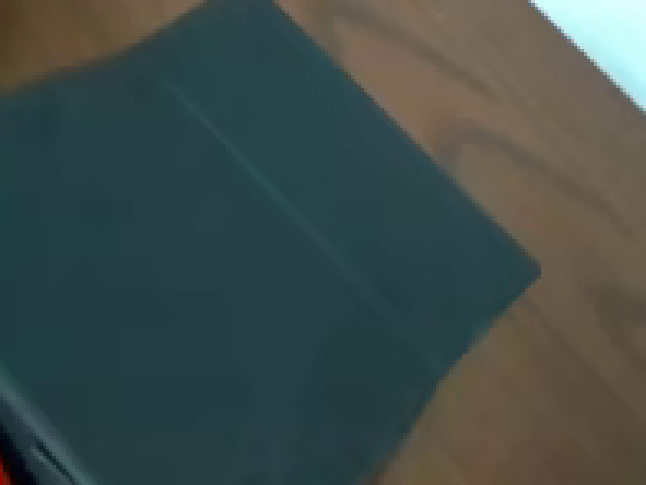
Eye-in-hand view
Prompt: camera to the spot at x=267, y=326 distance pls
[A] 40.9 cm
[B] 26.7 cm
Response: A

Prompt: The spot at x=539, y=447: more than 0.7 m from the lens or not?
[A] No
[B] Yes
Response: A

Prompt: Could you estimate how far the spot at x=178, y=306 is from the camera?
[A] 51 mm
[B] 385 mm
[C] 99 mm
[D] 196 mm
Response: B

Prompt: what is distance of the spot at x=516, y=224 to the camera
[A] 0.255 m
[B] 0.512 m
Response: B

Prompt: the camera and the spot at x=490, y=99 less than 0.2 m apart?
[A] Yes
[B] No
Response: B

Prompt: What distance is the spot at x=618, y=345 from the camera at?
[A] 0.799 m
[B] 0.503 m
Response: B

